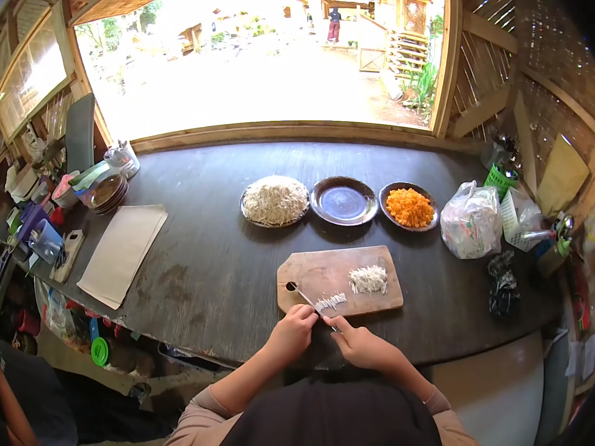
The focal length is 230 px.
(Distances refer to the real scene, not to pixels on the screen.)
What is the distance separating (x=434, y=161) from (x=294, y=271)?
72.1 cm

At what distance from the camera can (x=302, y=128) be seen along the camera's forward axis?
0.87 meters

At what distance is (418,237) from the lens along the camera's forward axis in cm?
55.3

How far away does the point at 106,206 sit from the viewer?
2.117 feet

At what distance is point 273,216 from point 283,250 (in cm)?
9.0

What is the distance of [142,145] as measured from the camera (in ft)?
3.06

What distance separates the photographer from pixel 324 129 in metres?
0.85

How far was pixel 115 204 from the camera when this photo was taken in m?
0.68

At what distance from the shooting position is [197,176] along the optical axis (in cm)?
76.1

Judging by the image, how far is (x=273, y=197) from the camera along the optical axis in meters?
0.58

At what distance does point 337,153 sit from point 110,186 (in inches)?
36.50

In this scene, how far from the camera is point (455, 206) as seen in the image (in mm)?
479

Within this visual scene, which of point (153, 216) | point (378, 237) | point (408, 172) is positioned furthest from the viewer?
point (408, 172)

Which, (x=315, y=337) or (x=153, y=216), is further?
(x=153, y=216)

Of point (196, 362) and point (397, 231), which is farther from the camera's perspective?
point (196, 362)

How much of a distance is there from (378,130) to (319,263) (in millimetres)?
621

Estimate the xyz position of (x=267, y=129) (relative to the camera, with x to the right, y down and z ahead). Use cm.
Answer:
(-12.1, -38.4, 88.7)

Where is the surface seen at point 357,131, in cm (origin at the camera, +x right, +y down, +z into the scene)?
(23.9, -35.8, 82.9)

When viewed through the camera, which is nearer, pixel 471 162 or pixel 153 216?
pixel 153 216

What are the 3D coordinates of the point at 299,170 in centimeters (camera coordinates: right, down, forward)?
(0.7, -17.2, 74.4)

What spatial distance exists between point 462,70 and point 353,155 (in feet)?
2.26

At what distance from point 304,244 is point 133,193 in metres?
0.72

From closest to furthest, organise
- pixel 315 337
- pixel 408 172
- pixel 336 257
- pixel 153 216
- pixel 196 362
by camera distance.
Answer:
pixel 315 337 → pixel 336 257 → pixel 153 216 → pixel 408 172 → pixel 196 362
